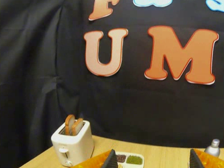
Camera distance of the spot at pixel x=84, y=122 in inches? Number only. 25.6
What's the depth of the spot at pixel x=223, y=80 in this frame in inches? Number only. 21.6
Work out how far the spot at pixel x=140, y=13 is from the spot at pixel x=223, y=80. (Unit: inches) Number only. 23.9
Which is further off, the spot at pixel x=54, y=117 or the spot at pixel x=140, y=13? spot at pixel x=54, y=117
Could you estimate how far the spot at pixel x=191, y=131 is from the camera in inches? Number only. 25.6
